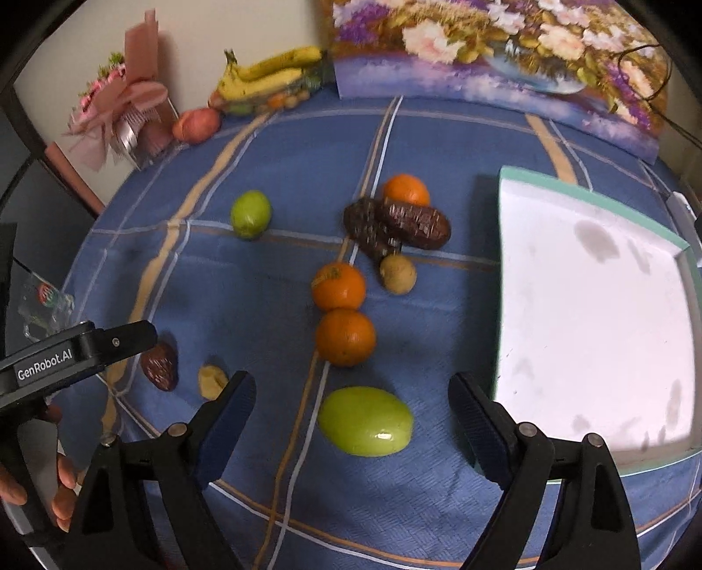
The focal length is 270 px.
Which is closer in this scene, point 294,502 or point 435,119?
point 294,502

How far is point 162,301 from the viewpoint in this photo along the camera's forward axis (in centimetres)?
22.3

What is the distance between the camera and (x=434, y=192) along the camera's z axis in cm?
21.1

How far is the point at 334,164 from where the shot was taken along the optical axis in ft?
0.825

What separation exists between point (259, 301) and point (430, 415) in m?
0.145

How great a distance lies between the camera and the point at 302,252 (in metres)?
0.211

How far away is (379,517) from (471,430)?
0.094 m

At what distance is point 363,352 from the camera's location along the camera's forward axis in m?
0.150

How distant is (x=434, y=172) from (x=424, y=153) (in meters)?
0.031

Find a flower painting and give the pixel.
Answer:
[495, 47]

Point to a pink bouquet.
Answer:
(119,119)

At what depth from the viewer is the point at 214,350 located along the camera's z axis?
189mm

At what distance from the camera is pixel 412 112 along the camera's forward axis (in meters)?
0.276

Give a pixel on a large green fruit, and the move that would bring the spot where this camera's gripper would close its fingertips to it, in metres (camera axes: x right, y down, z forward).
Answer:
(366, 421), offset (0.007, 0.022, -0.007)

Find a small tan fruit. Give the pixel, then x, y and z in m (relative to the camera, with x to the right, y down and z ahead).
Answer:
[398, 273], at (0.030, -0.017, 0.166)

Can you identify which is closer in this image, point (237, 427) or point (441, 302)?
point (237, 427)

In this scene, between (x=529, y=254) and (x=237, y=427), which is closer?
(x=237, y=427)

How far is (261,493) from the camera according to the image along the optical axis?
137 mm

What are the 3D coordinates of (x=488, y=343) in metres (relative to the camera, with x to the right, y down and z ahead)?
(0.089, 0.027, 0.154)

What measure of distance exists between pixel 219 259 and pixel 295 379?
13.7cm

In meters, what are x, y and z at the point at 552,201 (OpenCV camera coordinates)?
(0.181, -0.089, 0.178)
